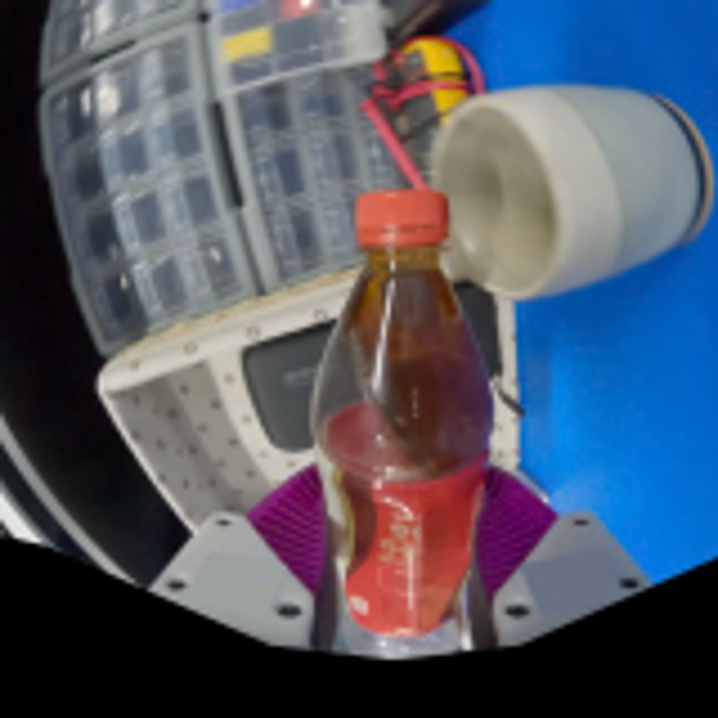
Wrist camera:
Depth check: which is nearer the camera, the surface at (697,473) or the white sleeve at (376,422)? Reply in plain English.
This image doesn't seem to have a white sleeve in it.

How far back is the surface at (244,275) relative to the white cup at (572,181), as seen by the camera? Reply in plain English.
Around 247mm deeper.

